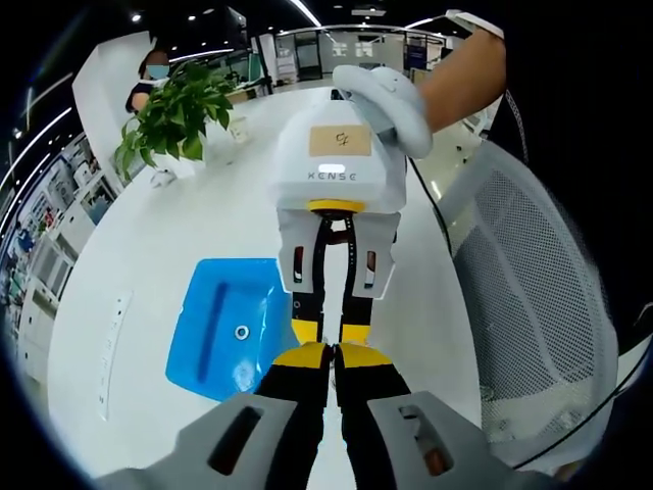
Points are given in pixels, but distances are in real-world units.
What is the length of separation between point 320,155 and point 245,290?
0.808 ft

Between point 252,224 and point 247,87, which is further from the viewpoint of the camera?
point 247,87

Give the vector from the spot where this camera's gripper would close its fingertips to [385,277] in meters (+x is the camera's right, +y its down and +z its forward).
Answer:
(0.035, -0.037, 0.034)

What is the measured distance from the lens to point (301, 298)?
0.510ft

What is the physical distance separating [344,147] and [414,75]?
5.618 meters

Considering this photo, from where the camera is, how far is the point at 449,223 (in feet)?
1.108

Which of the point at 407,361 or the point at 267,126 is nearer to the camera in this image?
the point at 407,361

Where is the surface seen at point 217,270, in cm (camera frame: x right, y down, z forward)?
(-15.3, 3.2, 26.2)

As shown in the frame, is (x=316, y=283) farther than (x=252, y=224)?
No

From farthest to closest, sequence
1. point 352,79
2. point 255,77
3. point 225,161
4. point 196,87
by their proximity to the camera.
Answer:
point 255,77 → point 225,161 → point 196,87 → point 352,79

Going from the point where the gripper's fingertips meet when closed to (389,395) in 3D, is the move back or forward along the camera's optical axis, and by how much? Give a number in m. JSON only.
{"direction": "back", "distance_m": 0.057}

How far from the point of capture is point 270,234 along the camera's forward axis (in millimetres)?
344

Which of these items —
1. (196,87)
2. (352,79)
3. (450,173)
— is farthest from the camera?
(450,173)

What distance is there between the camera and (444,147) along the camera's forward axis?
200.4 cm

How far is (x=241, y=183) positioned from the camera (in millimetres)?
460

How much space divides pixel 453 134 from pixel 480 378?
302.9 cm

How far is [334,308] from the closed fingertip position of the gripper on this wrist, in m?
0.140

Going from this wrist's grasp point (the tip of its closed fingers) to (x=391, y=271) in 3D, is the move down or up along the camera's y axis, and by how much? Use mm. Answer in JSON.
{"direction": "up", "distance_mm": 41}

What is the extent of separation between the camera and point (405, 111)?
7.5cm

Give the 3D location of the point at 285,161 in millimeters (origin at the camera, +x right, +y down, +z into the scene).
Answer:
(-19, -35, 83)

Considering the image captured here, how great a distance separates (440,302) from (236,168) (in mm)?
553

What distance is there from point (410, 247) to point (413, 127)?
0.245m

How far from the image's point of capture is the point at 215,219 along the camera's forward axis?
1.263 ft

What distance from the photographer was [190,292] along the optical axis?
0.724 feet

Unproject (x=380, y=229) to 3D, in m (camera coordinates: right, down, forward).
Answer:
(0.033, -0.012, 0.143)

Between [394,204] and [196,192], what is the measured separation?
0.541m

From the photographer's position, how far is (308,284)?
154 mm
